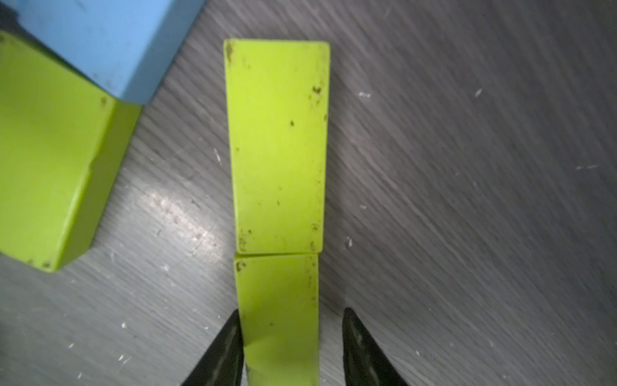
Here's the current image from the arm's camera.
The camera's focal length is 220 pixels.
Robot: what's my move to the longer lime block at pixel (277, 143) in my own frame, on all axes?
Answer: Left: 7 millimetres, up: 72 millimetres and forward: 2 millimetres
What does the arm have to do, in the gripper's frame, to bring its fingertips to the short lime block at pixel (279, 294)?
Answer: Left: 8 millimetres, up: 24 millimetres and back: 9 millimetres
